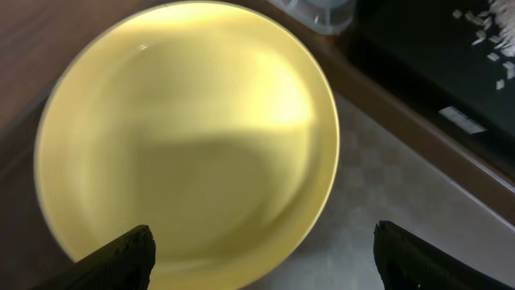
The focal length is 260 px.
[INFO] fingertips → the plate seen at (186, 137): 0.104 m.
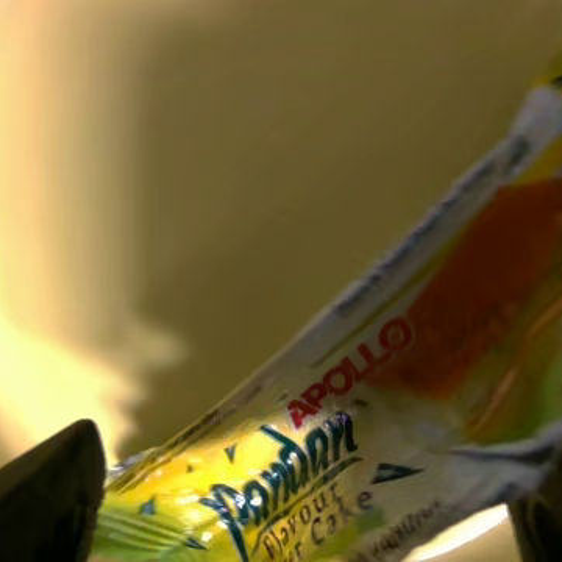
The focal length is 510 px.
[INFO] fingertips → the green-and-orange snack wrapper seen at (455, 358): 0.037 m.
